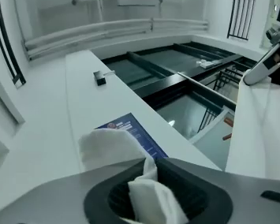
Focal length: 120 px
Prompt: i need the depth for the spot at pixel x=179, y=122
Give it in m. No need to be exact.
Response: 1.2 m from the camera.

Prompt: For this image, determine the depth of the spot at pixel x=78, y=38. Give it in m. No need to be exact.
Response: Estimated at 2.3 m.

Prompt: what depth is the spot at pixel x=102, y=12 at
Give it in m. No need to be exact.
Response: The camera is 2.7 m from the spot at pixel x=102, y=12.

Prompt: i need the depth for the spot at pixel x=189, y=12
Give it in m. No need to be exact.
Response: Estimated at 3.6 m.

